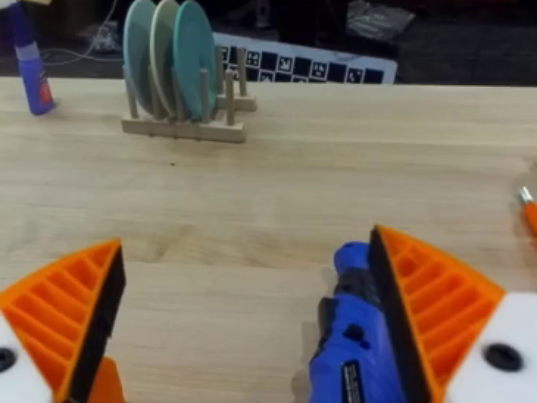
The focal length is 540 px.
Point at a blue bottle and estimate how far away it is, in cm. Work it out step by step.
Position in the image: (40, 99)
Edges: (13, 4), (43, 112)
Apparent span = √((43 − 13)² + (112 − 4)²) = 112 px
True span ≈ 11.4 cm
Distance = focal length × true span ÷ apparent span = 540 × 11.4 ÷ 112 = 55.0 cm
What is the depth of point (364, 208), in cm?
45.6
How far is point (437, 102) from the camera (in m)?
0.603
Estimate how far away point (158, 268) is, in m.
0.404
